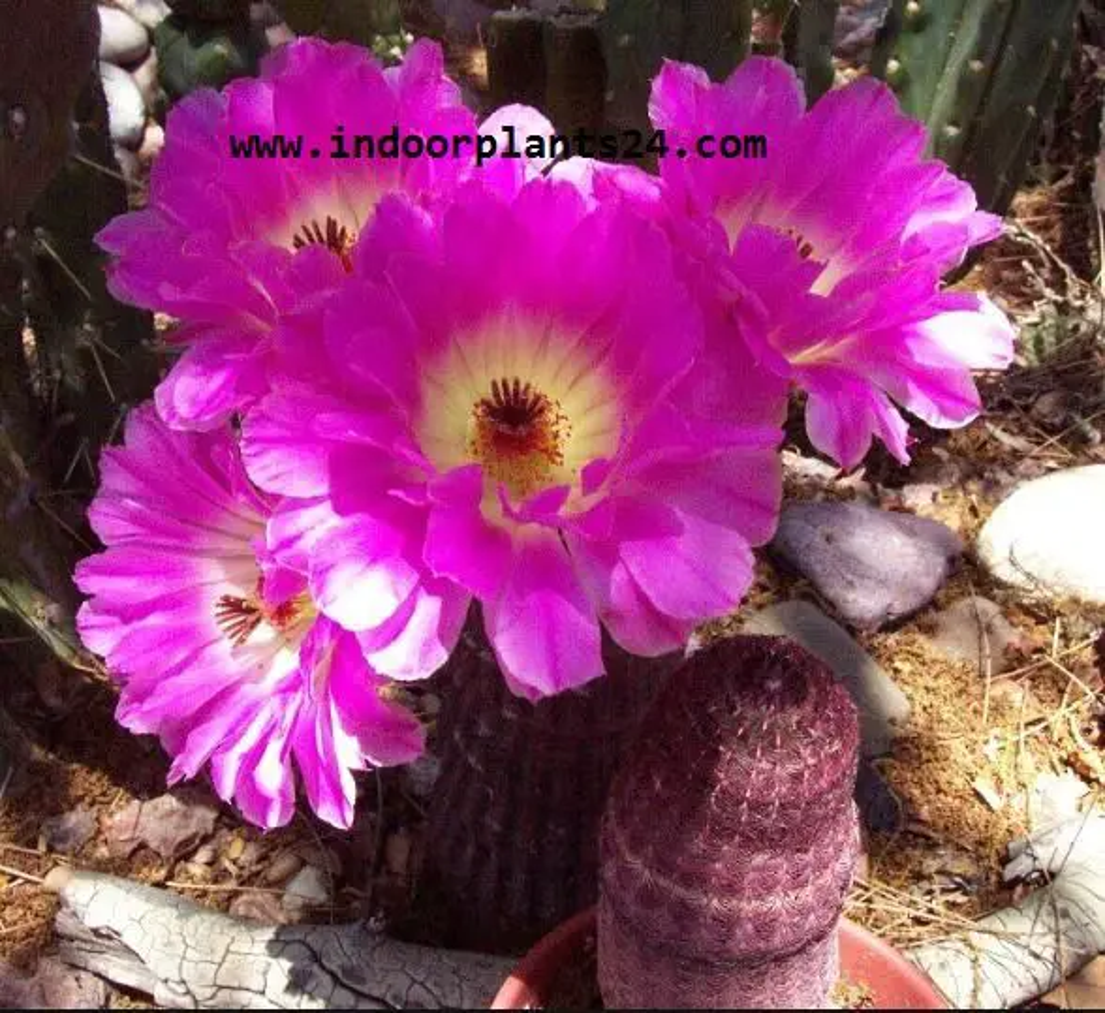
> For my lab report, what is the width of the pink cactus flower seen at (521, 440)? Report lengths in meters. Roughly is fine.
0.13 meters
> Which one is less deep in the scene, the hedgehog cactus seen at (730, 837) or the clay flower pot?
the hedgehog cactus
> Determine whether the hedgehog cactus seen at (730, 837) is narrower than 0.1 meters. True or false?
true
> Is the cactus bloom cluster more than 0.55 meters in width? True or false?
false
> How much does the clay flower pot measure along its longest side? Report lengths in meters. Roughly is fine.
0.14 meters
